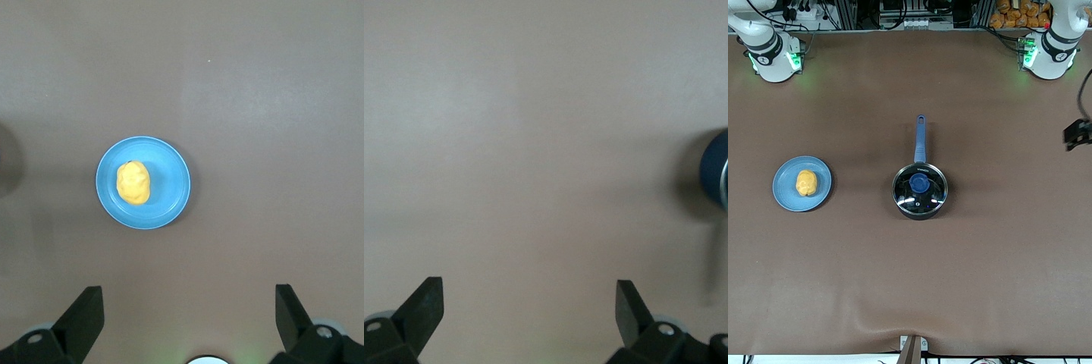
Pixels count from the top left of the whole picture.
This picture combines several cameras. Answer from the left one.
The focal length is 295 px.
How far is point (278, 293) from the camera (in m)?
0.138
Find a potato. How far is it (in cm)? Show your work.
Position in the image: (132, 183)
Endpoints: (133, 161), (133, 204)
Span in pixels = 204 − 161 = 43 px
True span ≈ 8.8 cm
Depth = focal length × true span / span in pixels = 295 × 8.8 / 43 = 60.4 cm
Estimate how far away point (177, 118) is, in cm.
61.1
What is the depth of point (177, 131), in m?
0.616
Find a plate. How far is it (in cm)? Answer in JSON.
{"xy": [173, 183], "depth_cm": 62.5}
